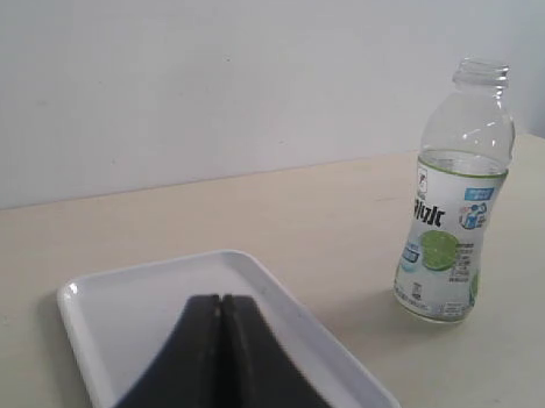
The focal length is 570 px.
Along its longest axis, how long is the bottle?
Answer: About 22.1 cm, I think.
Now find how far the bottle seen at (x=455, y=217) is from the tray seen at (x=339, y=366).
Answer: I get 15.4 cm.
